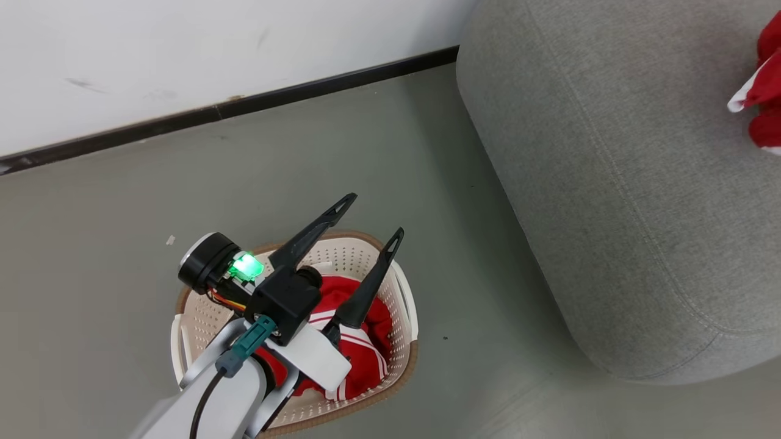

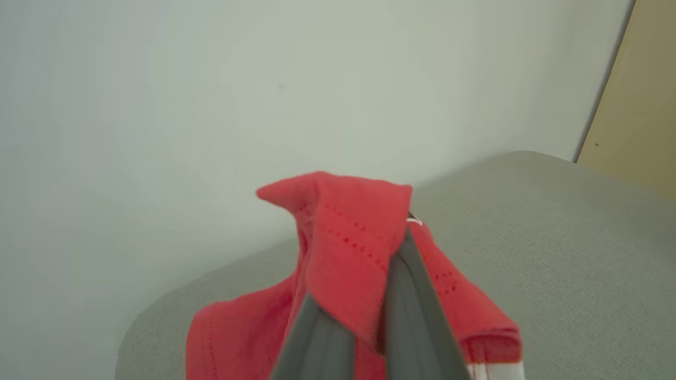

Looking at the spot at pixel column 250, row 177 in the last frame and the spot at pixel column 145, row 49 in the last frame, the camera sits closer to the spot at pixel column 145, row 49 in the last frame.
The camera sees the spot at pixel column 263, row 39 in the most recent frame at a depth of 411 mm.
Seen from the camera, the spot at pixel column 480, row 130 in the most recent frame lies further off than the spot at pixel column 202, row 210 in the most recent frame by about 236 mm.
